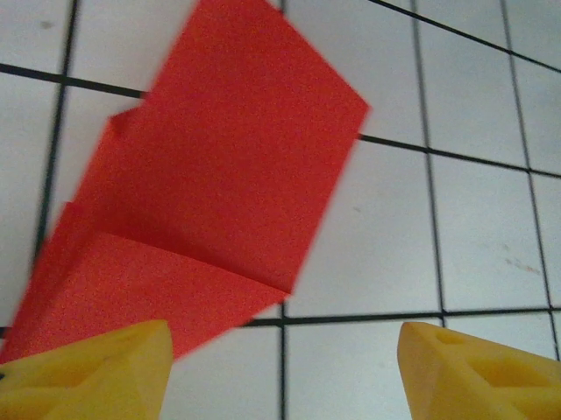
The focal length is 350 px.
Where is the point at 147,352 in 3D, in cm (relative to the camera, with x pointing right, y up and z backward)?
(-3.0, -3.2, -7.9)

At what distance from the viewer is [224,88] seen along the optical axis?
130 mm

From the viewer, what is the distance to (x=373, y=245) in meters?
0.188

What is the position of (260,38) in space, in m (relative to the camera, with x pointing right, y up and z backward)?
(-0.007, 0.067, -0.134)

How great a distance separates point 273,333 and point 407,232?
0.097 m

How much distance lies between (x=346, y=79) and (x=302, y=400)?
173 mm

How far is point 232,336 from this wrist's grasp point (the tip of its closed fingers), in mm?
63

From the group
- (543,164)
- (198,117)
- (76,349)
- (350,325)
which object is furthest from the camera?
(543,164)

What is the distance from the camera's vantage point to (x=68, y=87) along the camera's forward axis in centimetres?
14.3

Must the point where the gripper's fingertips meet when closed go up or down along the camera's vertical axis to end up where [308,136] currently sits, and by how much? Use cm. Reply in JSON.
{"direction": "up", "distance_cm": 6.9}

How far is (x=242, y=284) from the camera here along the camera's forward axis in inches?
6.02

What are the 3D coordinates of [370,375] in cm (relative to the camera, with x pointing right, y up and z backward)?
(4.6, -8.2, -17.2)

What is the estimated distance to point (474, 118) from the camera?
0.243 meters

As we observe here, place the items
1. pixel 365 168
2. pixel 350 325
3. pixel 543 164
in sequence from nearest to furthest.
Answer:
pixel 350 325 → pixel 365 168 → pixel 543 164

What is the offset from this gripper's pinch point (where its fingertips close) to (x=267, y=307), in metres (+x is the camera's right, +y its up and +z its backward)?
(-0.006, -0.009, -0.063)

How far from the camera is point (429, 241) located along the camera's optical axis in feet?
0.670

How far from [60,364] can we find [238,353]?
0.293ft

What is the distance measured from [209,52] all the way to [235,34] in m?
0.013

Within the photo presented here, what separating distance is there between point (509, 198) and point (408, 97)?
0.103 meters

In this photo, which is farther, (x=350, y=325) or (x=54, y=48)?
(x=350, y=325)

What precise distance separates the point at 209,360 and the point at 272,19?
0.460ft

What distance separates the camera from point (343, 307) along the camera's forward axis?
0.570 feet

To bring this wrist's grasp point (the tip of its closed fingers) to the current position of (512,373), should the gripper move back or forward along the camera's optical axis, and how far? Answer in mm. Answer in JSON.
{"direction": "back", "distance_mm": 23}

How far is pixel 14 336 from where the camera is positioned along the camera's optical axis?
11.9cm

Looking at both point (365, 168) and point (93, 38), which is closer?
point (93, 38)

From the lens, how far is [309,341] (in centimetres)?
16.3

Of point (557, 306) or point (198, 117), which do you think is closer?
point (198, 117)
